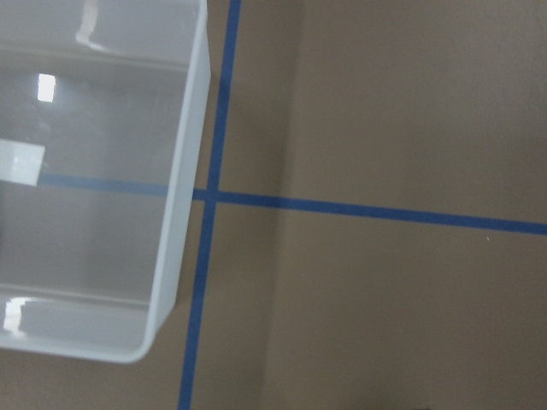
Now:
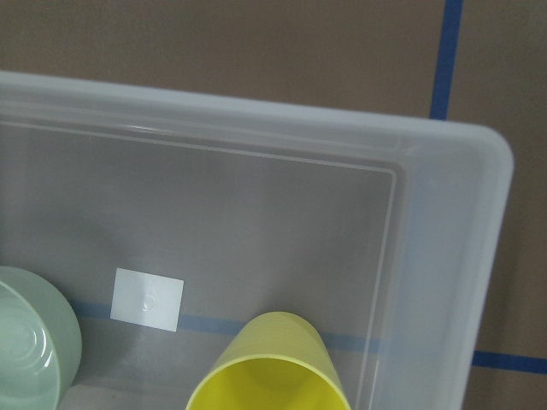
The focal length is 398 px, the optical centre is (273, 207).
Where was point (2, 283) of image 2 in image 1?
out of view
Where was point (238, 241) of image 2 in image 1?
[88, 116]
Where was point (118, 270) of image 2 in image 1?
out of view
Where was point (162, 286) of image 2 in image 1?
[28, 150]
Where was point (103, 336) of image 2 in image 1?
out of view
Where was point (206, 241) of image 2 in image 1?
[64, 116]
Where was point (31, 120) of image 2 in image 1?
out of view
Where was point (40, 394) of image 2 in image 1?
out of view
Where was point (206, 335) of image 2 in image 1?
[60, 188]
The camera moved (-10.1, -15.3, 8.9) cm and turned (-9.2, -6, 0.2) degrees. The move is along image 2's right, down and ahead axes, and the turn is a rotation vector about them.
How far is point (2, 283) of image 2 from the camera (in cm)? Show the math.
In image 1: out of view, so can't triangulate
Depth ≈ 21.7 cm
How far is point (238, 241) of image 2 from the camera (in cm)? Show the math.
In image 1: (88, 116)
Lens distortion: small
Without the rotation = (88, 116) rotated by (9.2, 6, -0.2) degrees = (128, 52)
Shift in y = 52 − 241 = -189 px
Pixels from centre = 52 − 207 = -155 px
Depth = (focal length × move down − pixels from centre × move ahead) ÷ shift = (398 × (-15.3) − (-155) × 8.9) ÷ (-189) = (-6089.4 − (-1379.5)) ÷ (-189) = -4709.9 ÷ (-189) = 24.9 cm
